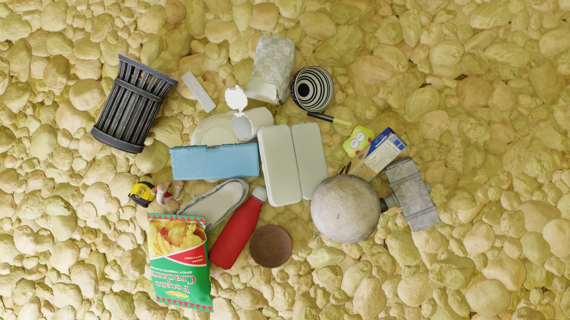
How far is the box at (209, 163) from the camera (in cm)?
106.6
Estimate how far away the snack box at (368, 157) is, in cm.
104.2
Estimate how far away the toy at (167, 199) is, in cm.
111.2
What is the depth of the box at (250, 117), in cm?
106.8
